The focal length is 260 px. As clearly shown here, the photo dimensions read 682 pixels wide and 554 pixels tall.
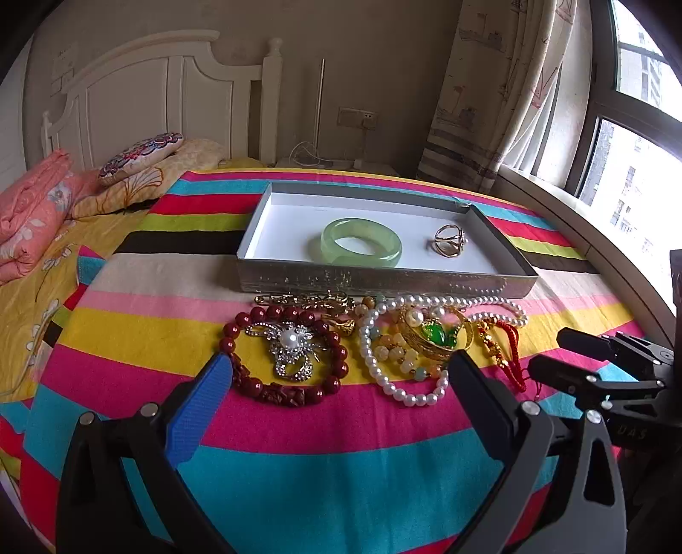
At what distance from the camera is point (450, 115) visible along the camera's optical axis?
0.751 metres

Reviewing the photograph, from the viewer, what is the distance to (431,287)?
21.3cm

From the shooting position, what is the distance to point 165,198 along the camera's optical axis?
0.325 m

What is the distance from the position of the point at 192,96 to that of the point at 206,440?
1240 mm

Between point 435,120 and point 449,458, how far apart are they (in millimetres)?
1046

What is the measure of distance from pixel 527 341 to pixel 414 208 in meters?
0.229

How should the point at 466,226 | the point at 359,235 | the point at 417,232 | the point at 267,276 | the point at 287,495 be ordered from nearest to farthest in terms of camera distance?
the point at 287,495 < the point at 267,276 < the point at 359,235 < the point at 417,232 < the point at 466,226

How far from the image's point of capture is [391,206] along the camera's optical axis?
341 mm

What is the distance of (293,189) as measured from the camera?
31.8 cm

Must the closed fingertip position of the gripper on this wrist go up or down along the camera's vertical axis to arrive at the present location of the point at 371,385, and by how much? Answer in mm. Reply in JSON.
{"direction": "down", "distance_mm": 31}

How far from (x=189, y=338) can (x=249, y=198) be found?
0.238 metres

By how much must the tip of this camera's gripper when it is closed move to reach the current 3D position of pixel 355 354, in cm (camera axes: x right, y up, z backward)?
(1.0, -1.5, -4.1)

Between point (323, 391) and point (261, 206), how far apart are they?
8.08 inches

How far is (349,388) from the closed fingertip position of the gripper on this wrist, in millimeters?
38

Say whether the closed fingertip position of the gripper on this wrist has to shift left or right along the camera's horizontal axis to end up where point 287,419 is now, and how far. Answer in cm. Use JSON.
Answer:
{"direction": "left", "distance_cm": 3.0}

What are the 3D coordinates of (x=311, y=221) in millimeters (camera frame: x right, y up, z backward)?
(-34, 68, -299)

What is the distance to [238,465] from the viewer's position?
10.5 cm

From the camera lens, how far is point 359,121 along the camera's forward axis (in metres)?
1.009

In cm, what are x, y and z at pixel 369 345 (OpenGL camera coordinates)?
(1.9, -4.3, -17.0)

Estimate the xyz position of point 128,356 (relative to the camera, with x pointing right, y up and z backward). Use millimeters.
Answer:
(-151, -55, -137)

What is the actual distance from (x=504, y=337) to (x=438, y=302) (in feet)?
0.255

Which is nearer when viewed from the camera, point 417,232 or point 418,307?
point 418,307

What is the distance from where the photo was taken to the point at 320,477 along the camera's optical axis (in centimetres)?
10.7

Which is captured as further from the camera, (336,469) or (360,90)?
(360,90)

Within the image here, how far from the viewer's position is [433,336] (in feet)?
0.604

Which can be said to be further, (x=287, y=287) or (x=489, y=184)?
(x=489, y=184)

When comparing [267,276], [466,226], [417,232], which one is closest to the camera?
[267,276]
